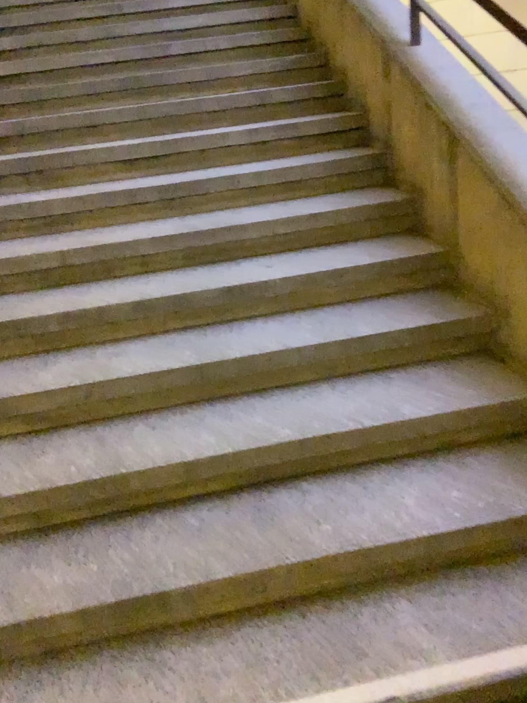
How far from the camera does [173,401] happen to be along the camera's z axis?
2.19 metres

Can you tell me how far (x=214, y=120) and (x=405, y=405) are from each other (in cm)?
197

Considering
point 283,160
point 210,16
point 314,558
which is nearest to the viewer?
point 314,558

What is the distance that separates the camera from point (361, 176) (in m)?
3.01

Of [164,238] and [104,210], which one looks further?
[104,210]

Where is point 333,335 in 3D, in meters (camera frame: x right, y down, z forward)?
(0.24, -0.05, 2.24)

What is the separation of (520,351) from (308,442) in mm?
750

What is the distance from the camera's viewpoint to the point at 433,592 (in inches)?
68.2

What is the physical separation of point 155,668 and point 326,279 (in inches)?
56.8

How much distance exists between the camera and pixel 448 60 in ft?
8.50

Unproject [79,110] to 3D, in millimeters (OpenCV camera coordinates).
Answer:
(-967, -1266, 3446)

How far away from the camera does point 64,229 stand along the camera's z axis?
279 cm

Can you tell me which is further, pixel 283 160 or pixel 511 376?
pixel 283 160

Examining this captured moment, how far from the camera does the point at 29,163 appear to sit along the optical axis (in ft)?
10.2

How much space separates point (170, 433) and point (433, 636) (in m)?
0.92

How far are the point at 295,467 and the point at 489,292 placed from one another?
2.93ft

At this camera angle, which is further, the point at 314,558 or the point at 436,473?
the point at 436,473

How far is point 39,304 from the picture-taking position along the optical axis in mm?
2390

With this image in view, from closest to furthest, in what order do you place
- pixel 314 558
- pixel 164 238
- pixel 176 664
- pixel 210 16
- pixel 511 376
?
pixel 176 664, pixel 314 558, pixel 511 376, pixel 164 238, pixel 210 16

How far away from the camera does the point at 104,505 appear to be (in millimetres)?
1940

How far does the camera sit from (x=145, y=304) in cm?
240

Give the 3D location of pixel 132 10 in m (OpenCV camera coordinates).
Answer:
(-0.85, -2.23, 4.26)

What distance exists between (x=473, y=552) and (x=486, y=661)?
0.35 m
